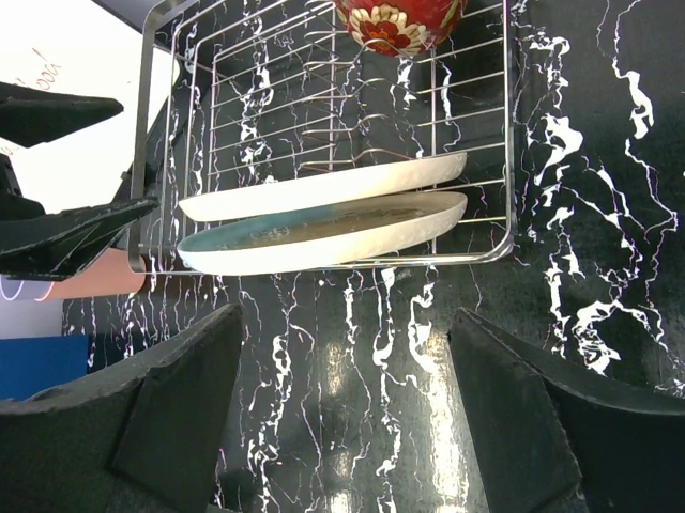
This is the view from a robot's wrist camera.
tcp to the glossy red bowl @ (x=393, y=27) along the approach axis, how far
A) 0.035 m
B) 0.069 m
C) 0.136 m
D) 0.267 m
D
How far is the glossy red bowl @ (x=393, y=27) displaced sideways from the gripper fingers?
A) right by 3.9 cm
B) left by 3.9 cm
A
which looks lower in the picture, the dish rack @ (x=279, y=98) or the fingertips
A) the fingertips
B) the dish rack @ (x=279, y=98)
A
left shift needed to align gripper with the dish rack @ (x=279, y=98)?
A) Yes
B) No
A
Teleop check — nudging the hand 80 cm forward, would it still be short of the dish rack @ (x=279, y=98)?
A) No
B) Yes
A
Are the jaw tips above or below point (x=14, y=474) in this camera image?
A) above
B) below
A
